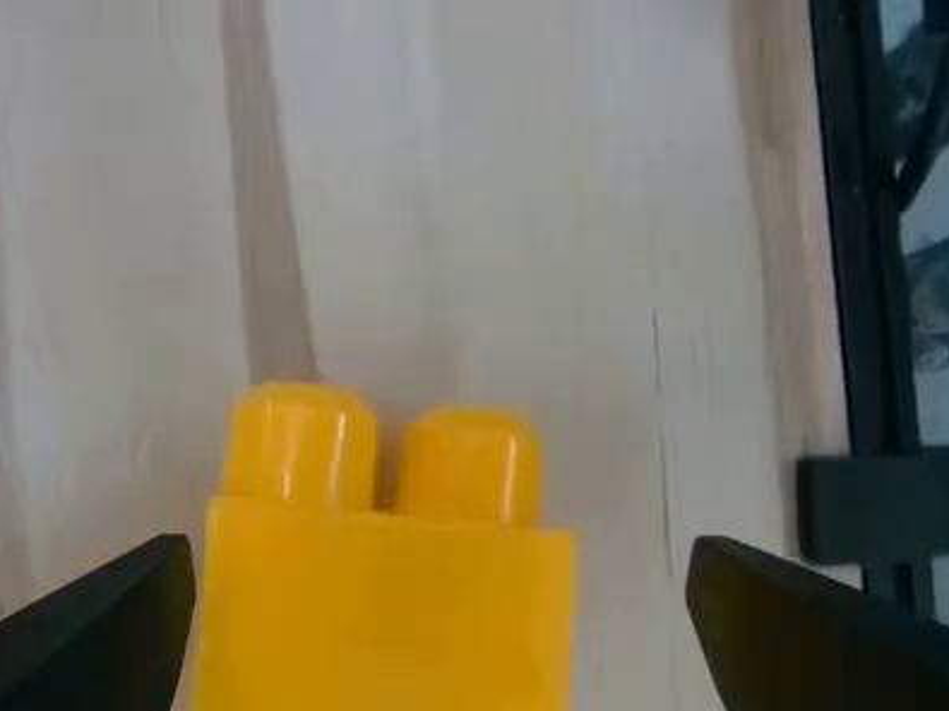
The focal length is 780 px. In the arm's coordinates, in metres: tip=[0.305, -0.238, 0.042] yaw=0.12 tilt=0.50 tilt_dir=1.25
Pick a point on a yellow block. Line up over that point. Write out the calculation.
Yellow block: at (383, 584)
Going straight down, the gripper lands at: (425, 569)
Offset right in the image: about -0.006 m
Offset up in the image: about -0.002 m
Image right, in the arm's axes = (cos(yaw), sin(yaw)) = (cos(0.12), sin(0.12)) = (0.993, 0.120)
Image up, in the arm's axes = (-sin(yaw), cos(yaw)) = (-0.120, 0.993)
Move = offset right * image right + offset up * image up = -0.006 * (0.993, 0.120) + (-0.002) * (-0.120, 0.993) = (-0.006, -0.003) m
New position = tip + move = (0.305, -0.238) + (-0.006, -0.003) = (0.299, -0.241) m
Distance to move = sqrt((-0.006)^2 + (-0.003)^2) = 0.007 m
Lined up before the move (within 0.02 m)? 0.007 < 0.02, so yes
